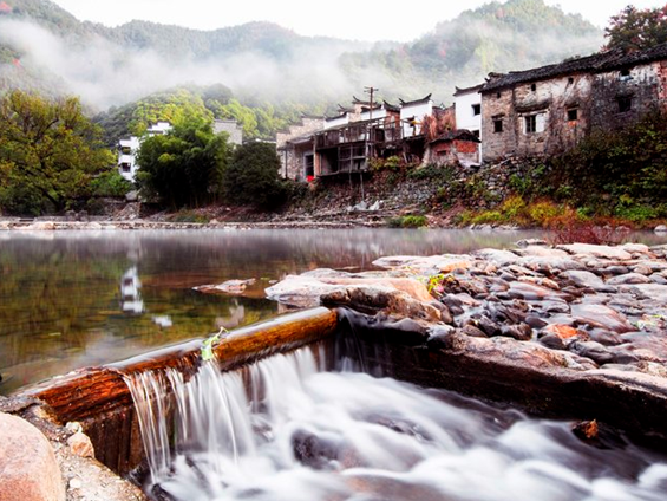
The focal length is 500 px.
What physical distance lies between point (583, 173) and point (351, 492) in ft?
74.6

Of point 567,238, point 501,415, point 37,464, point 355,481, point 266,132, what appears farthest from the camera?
point 266,132

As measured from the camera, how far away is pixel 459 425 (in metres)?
3.26

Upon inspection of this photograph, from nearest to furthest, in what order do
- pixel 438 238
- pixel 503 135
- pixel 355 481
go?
pixel 355 481, pixel 438 238, pixel 503 135

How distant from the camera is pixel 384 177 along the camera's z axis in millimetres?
31937

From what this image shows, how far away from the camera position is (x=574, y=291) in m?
6.11

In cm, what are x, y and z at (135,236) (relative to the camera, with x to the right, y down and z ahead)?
(-838, -59, 2157)

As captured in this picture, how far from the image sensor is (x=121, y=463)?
8.79 feet

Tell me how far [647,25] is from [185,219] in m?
35.3

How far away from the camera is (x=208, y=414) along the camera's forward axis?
3.15 meters

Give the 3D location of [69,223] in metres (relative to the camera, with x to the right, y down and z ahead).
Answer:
(-17.35, -1.77, 33.71)

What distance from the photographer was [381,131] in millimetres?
35859

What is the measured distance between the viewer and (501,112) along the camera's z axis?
1085 inches

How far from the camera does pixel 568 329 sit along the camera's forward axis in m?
4.17

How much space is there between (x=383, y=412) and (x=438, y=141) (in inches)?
1112

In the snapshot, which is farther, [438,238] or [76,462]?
[438,238]

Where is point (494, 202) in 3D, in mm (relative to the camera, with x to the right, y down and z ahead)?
(8101, -2412, 24505)

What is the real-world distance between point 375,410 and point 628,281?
4.87 meters

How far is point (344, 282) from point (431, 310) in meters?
1.79

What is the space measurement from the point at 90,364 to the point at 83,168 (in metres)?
42.8

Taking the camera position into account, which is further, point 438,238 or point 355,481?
point 438,238

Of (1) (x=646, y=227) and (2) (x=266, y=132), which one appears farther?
(2) (x=266, y=132)

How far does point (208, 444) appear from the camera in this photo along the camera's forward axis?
3058mm
